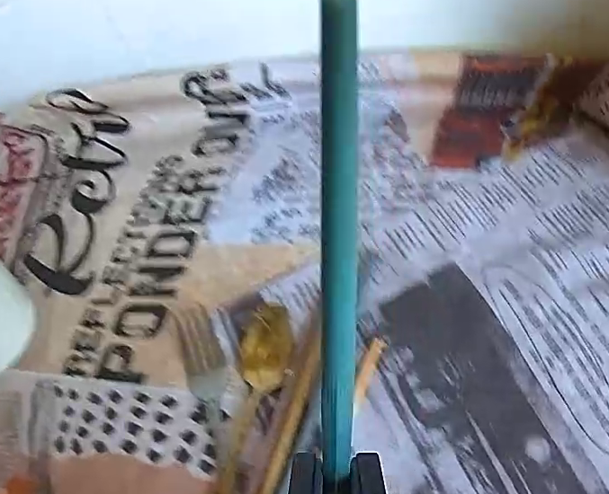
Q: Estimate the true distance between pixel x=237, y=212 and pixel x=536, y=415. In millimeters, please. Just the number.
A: 246
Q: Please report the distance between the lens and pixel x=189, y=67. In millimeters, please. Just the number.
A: 472
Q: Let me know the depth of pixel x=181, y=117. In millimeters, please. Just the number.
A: 492
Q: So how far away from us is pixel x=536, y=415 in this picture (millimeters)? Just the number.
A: 251
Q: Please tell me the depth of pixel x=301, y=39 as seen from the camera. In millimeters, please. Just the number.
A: 433
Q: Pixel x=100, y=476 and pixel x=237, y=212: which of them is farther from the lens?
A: pixel x=237, y=212
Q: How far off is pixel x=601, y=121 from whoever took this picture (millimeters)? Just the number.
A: 366
